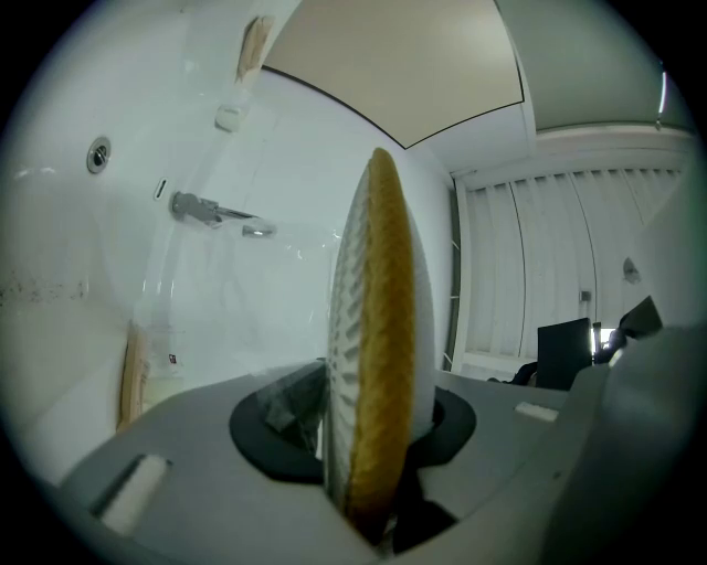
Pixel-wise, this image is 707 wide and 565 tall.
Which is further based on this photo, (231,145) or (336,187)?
(336,187)

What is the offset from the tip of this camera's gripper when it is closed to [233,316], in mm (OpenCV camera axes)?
(-330, 42, 278)

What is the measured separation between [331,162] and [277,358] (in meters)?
0.745

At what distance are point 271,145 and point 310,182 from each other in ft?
0.622

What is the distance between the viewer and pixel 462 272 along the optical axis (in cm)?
139.0

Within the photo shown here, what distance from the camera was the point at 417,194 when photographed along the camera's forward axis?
3.416ft

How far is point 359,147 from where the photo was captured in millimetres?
692

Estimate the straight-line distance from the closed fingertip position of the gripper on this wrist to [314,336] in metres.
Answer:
0.481

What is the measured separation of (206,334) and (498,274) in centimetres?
194.5

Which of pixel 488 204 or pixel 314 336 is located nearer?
pixel 314 336

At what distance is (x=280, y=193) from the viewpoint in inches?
18.26

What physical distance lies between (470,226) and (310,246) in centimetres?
171.1

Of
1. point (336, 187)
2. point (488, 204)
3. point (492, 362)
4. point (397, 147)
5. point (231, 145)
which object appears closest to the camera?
point (231, 145)

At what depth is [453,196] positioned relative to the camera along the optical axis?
1.576 meters

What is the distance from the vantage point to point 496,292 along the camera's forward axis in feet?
4.049

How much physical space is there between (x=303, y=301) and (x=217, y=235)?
317 mm

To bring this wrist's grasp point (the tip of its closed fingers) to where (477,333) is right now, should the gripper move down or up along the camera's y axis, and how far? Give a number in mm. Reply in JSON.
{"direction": "down", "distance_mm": 436}

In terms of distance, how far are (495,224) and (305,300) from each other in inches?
72.62

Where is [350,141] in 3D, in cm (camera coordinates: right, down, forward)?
(-1.2, -66.2, 65.5)

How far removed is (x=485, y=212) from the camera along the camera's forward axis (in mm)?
1381

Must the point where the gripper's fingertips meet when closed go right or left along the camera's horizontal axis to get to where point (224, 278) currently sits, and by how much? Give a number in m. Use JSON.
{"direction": "left", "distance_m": 0.345}

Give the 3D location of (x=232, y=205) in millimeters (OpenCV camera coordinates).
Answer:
(-331, -207, 375)

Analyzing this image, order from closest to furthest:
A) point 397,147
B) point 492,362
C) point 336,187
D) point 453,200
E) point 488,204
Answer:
1. point 336,187
2. point 397,147
3. point 492,362
4. point 488,204
5. point 453,200

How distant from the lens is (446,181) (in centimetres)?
149.2

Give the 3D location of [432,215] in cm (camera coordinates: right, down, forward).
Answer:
(62.4, -51.6, 119.3)

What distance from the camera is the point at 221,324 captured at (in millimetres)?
366

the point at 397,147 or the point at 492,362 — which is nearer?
the point at 397,147
